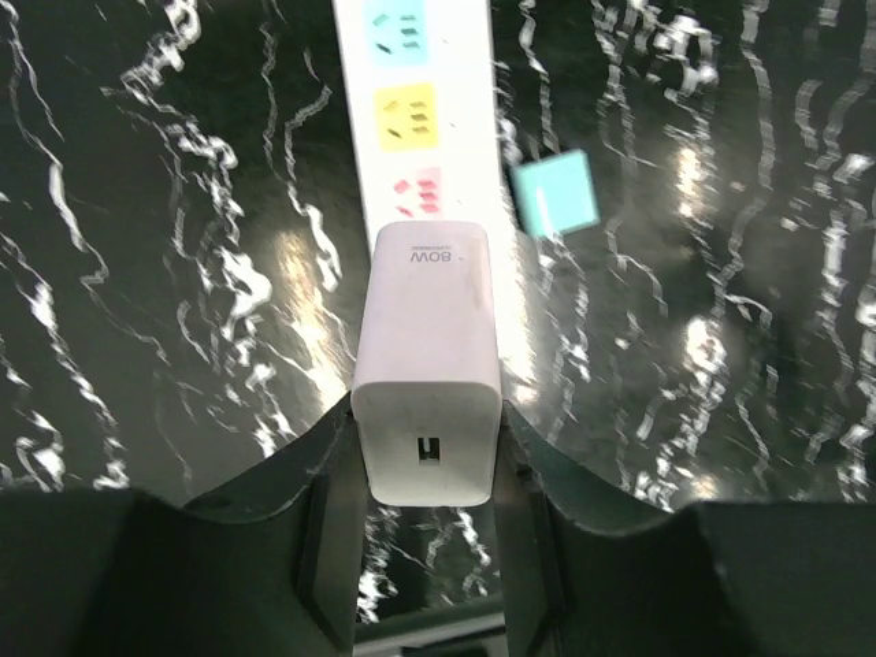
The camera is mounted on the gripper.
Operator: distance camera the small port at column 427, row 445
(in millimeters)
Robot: Its depth is about 121 mm.
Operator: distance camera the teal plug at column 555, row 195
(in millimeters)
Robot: Its depth is about 311 mm.
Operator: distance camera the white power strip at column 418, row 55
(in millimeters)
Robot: Its depth is about 277 mm.
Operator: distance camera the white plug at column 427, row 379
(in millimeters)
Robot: Its depth is about 106 mm.
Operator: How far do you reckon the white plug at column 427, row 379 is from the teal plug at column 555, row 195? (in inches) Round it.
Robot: Approximately 9 in.
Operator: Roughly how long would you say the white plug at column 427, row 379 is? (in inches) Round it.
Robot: around 3 in
